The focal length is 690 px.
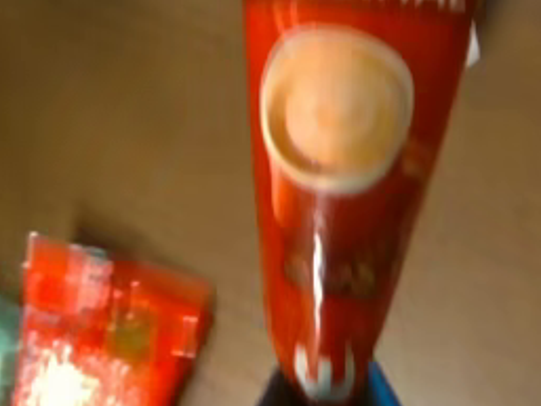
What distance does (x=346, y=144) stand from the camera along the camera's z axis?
68mm

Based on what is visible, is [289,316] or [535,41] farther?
[535,41]

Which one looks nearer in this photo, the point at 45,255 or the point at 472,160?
the point at 472,160

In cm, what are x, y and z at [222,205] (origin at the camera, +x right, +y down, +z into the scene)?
(-2.7, 0.1, 39.8)

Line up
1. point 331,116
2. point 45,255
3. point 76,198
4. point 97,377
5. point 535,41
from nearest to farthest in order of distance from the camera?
point 331,116
point 535,41
point 97,377
point 45,255
point 76,198

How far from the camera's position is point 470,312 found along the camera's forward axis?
13.13 inches

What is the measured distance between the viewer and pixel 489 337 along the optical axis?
1.080 ft

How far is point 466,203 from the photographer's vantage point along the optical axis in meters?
0.338

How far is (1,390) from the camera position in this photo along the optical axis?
41.8 cm

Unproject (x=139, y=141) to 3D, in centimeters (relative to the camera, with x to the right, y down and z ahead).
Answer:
(-8.0, -3.8, 42.6)

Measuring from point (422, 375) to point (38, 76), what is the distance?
31.3 centimetres

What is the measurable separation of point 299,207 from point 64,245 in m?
0.363

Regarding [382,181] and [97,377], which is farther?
[97,377]

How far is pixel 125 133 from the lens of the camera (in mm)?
431

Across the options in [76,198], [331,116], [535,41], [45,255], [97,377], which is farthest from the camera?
[76,198]

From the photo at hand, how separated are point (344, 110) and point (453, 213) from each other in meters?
0.286

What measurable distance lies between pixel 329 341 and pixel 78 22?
1.389ft

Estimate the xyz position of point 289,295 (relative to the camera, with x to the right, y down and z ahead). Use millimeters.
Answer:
(2, 10, 76)

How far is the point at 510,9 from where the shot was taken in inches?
13.13

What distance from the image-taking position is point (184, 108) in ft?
1.355

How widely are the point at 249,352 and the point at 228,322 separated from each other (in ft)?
0.067

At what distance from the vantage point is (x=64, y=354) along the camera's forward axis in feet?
1.284

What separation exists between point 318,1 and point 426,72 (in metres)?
0.013
